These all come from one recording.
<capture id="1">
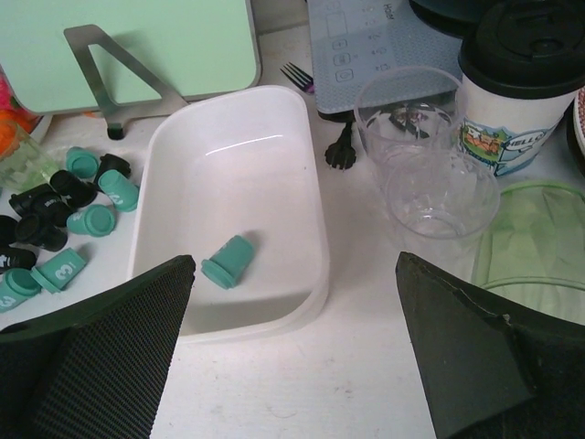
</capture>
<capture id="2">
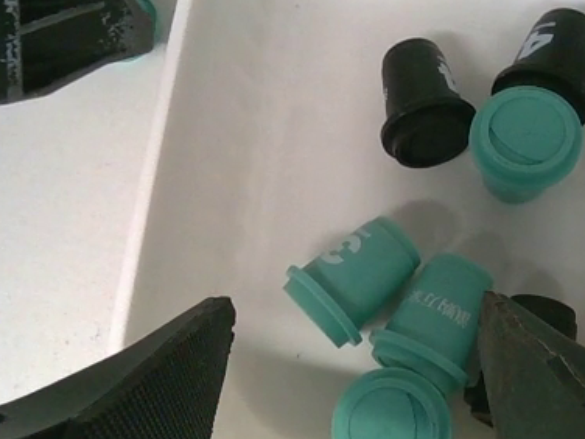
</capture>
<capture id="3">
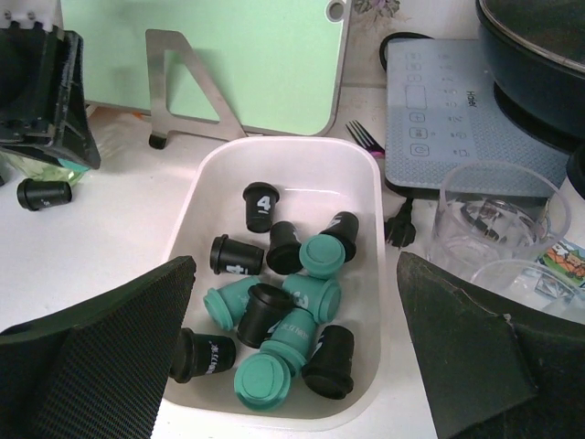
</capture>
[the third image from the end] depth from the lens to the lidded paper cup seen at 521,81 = 229 millimetres
